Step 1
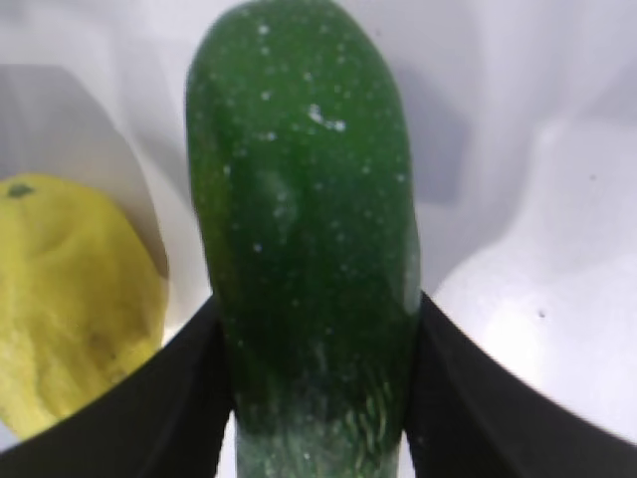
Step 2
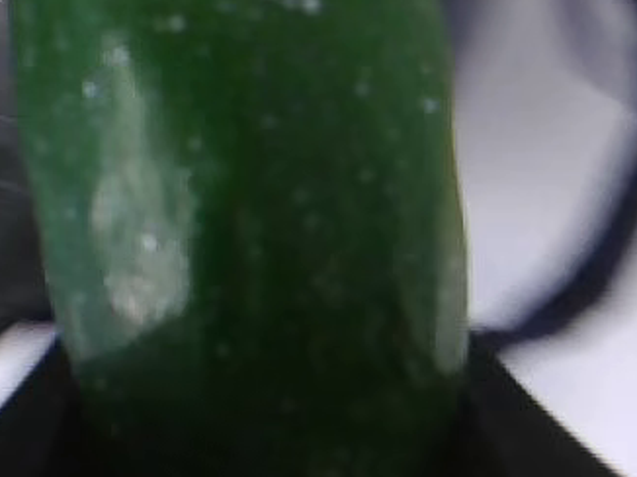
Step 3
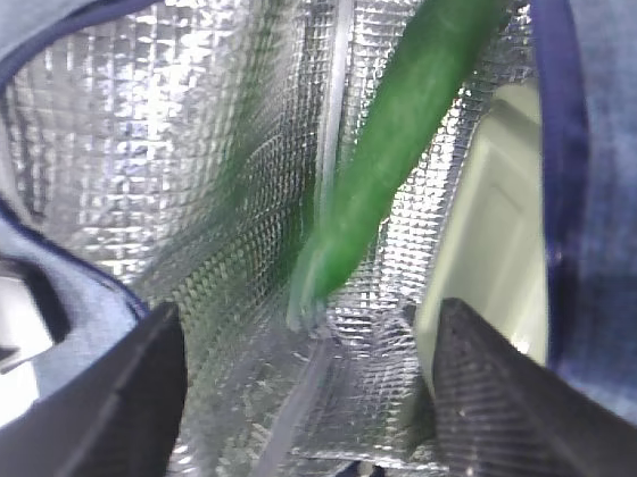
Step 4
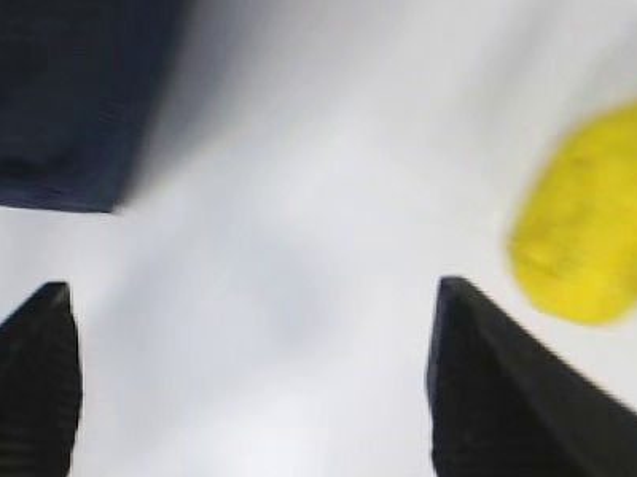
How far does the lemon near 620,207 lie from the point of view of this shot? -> ~8.6 inches.
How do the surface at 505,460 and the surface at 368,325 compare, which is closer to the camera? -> The surface at 505,460.
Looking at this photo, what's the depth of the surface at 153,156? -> ~15.6 inches.
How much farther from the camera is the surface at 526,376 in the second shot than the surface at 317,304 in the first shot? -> 8.9 inches.
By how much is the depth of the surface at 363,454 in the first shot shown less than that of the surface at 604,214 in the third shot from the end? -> 7.0 inches.
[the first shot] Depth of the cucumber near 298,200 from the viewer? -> ~3.0 inches.
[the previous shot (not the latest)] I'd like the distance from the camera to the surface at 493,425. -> ~3.6 inches.
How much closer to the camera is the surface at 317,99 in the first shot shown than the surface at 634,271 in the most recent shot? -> 5.8 inches.
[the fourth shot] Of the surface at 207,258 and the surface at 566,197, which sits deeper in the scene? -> The surface at 207,258.
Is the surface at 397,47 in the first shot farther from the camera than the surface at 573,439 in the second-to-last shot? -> Yep.
